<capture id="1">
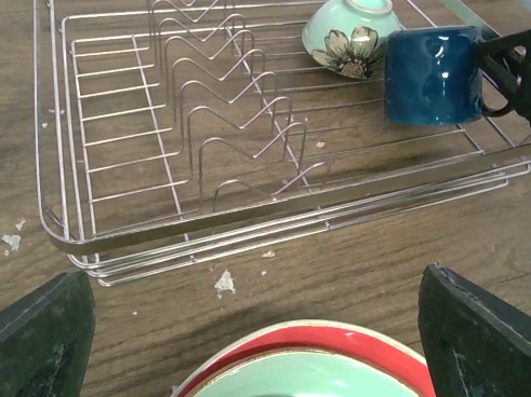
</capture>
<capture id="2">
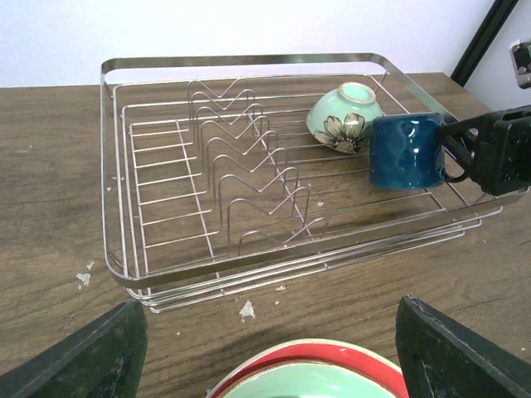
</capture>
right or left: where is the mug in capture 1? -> right
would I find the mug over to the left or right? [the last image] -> right
